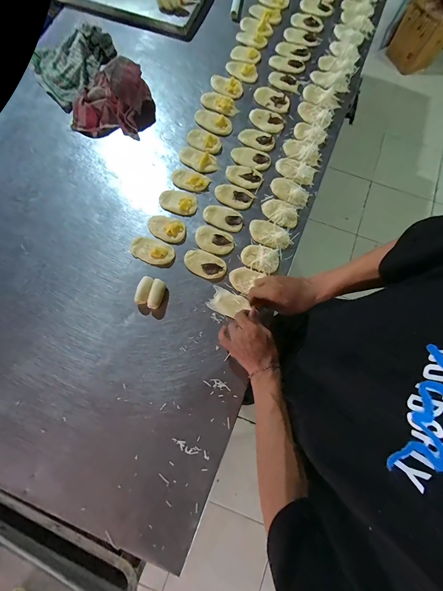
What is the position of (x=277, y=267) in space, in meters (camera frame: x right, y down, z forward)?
(0.125, -0.062, 0.567)

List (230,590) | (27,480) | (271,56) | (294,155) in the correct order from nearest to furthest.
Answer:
(27,480)
(294,155)
(271,56)
(230,590)

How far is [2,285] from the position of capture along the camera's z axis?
1.844ft

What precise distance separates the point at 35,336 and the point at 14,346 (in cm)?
4.4

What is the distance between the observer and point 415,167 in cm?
155.4

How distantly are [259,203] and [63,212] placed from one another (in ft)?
1.56

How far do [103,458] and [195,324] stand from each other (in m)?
0.30

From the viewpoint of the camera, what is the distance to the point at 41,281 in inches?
22.35

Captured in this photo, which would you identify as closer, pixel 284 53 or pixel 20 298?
pixel 20 298

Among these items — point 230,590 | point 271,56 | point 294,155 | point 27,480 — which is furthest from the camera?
point 230,590

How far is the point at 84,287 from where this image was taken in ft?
1.85

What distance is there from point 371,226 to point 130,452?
5.431 feet

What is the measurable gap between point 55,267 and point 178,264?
28.3cm

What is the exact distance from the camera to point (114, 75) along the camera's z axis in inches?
23.24

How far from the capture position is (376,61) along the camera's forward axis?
1784 millimetres

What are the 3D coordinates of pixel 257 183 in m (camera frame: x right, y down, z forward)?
(0.086, -0.271, 0.612)

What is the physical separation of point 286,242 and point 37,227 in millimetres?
590

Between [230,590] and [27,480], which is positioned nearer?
[27,480]

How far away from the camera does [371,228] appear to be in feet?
4.97

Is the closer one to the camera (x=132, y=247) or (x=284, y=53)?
(x=132, y=247)

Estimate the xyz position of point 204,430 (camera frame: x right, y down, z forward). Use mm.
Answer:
(-34, 264, 494)

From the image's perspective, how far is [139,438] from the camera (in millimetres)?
486

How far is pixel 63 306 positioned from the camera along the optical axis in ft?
1.82
